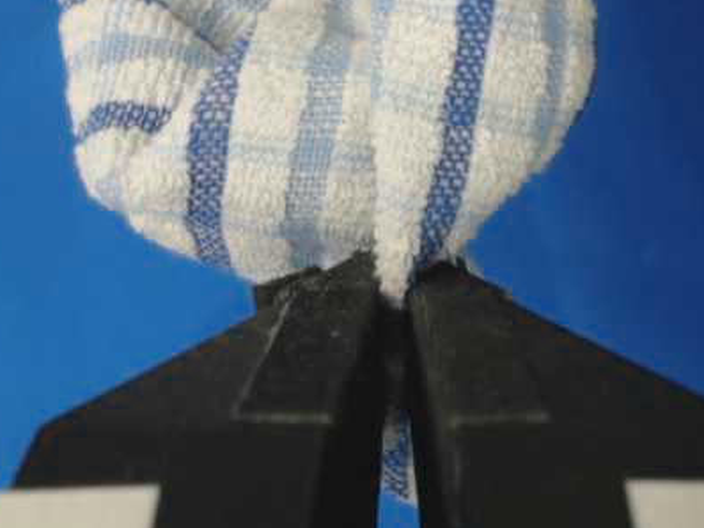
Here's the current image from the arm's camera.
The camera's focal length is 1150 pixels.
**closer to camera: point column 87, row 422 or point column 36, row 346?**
Point column 87, row 422

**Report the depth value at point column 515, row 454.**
83 mm

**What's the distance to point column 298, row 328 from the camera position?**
114 mm

